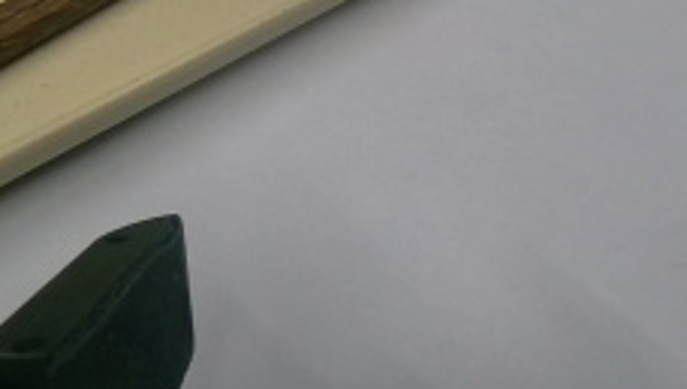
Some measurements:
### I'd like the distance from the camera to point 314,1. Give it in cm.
17.4

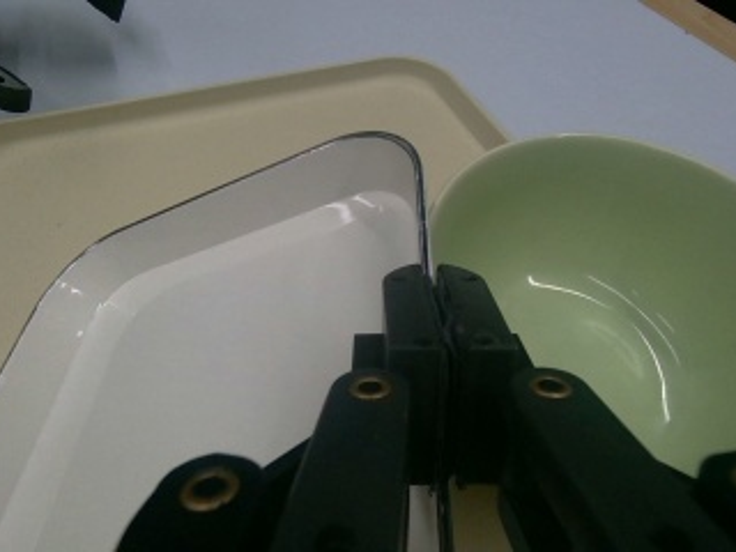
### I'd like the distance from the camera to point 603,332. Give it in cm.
19.8

